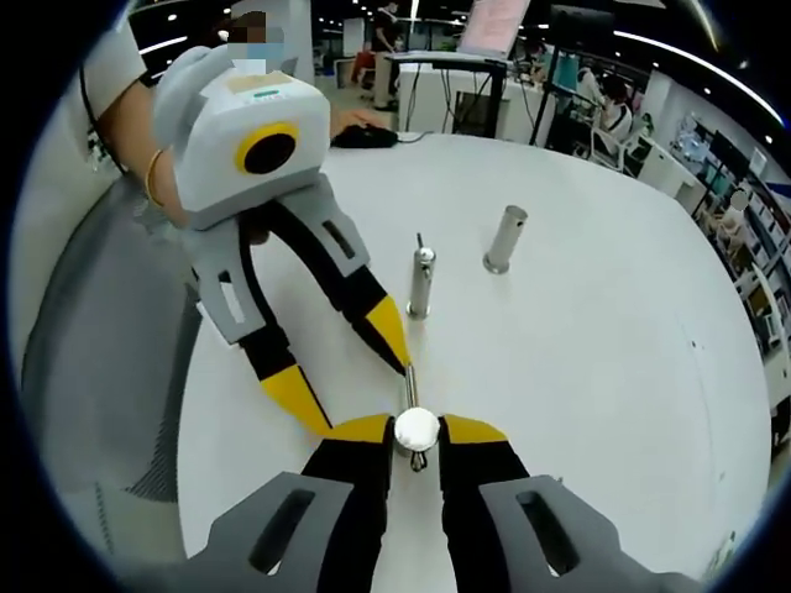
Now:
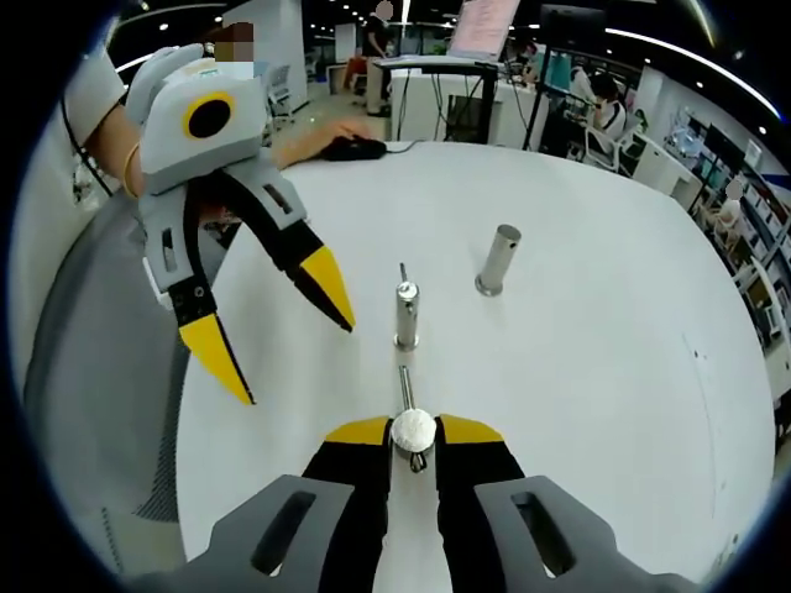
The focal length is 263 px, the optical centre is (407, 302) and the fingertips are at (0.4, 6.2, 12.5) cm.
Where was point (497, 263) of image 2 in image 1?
[504, 241]
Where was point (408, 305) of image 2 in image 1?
[425, 268]
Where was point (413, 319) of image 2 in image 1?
[427, 284]
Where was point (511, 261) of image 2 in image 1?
[518, 239]
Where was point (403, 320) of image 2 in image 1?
[418, 285]
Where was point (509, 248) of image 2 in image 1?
[517, 227]
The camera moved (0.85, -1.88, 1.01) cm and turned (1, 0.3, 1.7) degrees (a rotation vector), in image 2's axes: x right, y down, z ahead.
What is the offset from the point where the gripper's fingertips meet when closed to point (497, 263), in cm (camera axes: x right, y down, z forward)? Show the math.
In image 1: (504, 241)
Lens distortion: too large to triangulate
Depth by eye ≈ 19.5 cm
Right of the camera ≈ 7.0 cm
Down from the camera ≈ -3.0 cm
From the fingertips = (right, down, depth) - fingertips = (7.0, -3.0, 19.5) - (0.4, 6.2, 12.5) = (6.6, -9.2, 7.0) cm
Would closing now pinch that exact spot? no
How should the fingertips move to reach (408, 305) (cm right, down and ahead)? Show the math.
In image 1: (425, 268)
Lens distortion: small
Without the rotation = (425, 268) rotated by (-1, -0.3, -1.7) degrees = (423, 272)
Disparity in y = 272 - 305 = -33 px
Pixels from centre = 272 - 302 = -30 px
Depth = (focal length * move down - pixels from centre * move ahead) / disparity = (263 * (-1.88) - (-30) * 1.01) / (-33) = (-494.44 - (-30.3)) / (-33) = -464.14 / (-33) = 14.1 cm
Right of the camera = (x - centre x) * depth / focal length = (408 - 407) * 14.1 / 263 = 0.1 cm
Down from the camera = (y - centre y) * depth / focal length = (305 - 302) * 14.1 / 263 = 0.2 cm
From the fingertips = (right, down, depth) - fingertips = (0.1, 0.2, 14.1) - (0.4, 6.2, 12.5) = (-0.3, -6.0, 1.6) cm
Would closing now pinch that exact spot? no
